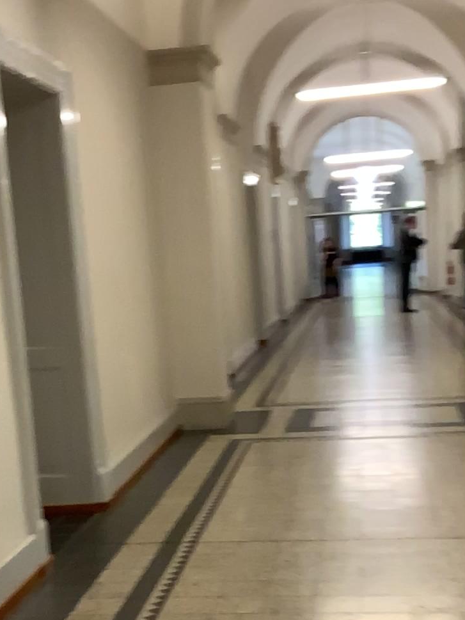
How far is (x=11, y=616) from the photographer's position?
419cm

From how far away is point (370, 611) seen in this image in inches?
156

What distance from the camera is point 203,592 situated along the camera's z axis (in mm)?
4296

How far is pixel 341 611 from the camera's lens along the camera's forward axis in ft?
13.1

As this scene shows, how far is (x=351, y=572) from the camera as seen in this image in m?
4.44

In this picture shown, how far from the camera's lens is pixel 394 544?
4820 mm
